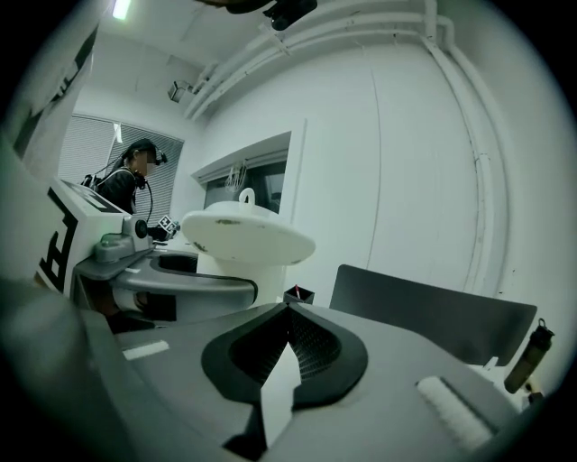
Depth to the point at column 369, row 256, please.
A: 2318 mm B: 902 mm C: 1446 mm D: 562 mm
D
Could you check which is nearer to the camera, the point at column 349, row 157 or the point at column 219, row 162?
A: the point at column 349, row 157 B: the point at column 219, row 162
A
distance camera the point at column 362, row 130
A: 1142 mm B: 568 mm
B
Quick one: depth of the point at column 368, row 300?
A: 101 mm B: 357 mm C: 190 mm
B
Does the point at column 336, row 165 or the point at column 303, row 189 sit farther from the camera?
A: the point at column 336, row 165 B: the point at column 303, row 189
B
